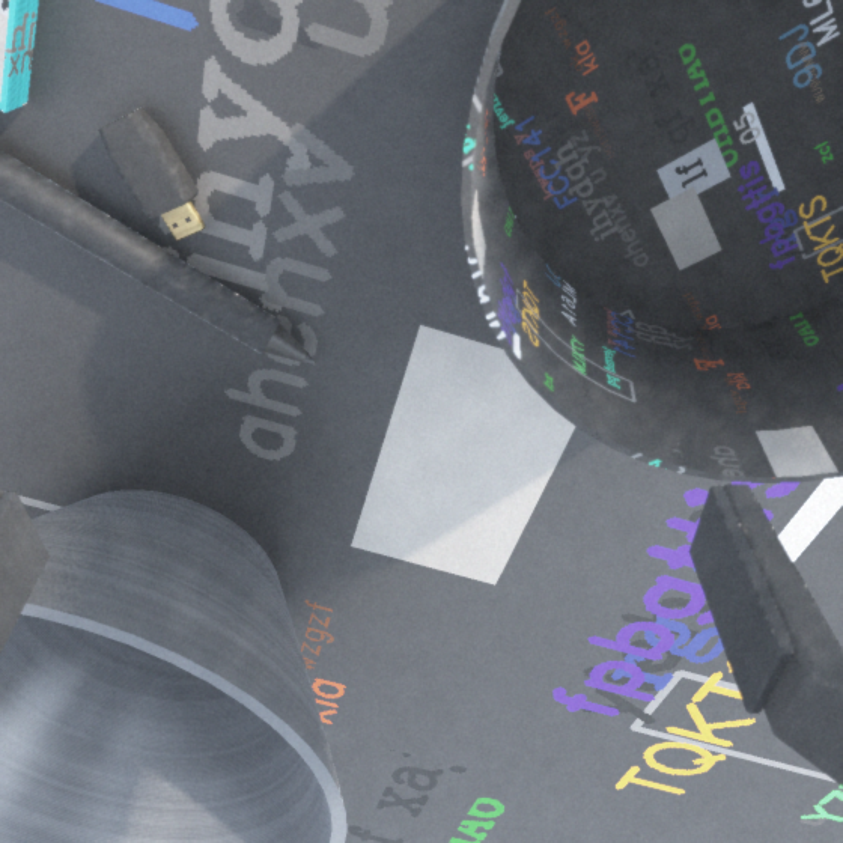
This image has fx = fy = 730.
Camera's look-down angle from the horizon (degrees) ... 54 degrees
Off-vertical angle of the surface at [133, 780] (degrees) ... 26 degrees
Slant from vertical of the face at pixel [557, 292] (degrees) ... 4 degrees
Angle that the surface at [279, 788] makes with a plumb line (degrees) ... 26 degrees
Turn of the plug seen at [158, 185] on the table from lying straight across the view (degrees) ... 66 degrees
